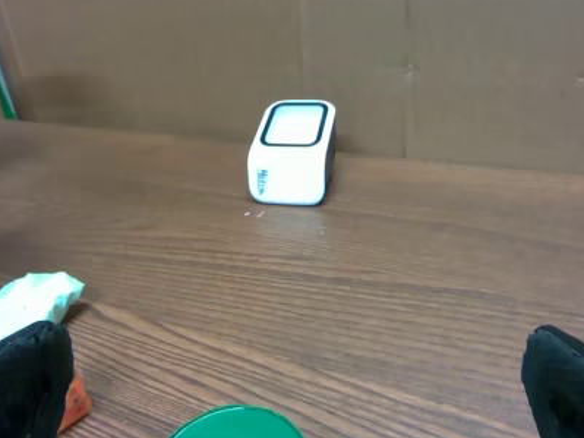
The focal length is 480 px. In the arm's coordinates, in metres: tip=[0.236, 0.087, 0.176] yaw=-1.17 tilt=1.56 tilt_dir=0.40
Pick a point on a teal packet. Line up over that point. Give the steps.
Teal packet: at (34, 299)
Spot straight below the gripper: below the image
Gap right in the image: about -0.221 m
Gap up in the image: about 0.222 m
Image right, in the arm's axes = (cos(yaw), sin(yaw)) = (cos(-1.17), sin(-1.17)) = (0.390, -0.921)
Image up, in the arm's axes = (-sin(yaw), cos(yaw)) = (0.921, 0.390)
Move = gap right * image right + gap up * image up = -0.221 * (0.390, -0.921) + 0.222 * (0.921, 0.390) = (0.118, 0.290) m
Goal = tip + move = (0.236, 0.087) + (0.118, 0.290) = (0.354, 0.377) m
Distance to move = sqrt(0.118^2 + 0.290^2) = 0.313 m
Lined up before the move (within 0.02 m)? 0.313 >= 0.02, so no
